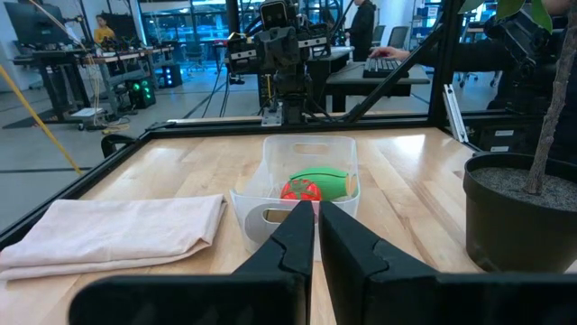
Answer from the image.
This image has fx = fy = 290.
Q: How much further away from here is point 534,67 than point 336,199, in millimetres?
A: about 268 millimetres
Q: For my depth test, please say which of point 331,246 and point 227,261 is the farther object.
A: point 227,261
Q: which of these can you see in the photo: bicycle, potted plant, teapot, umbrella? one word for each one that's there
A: plant
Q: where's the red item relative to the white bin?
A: inside the white bin
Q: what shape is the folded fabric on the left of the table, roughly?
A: roughly a flat rectangle
Q: Depth comparison between point 196,211 and the tub at pixel 271,209: which is farther?
A: point 196,211
Q: Point 382,208 vs point 545,175: is the first one farther from the camera? True or false?
A: true
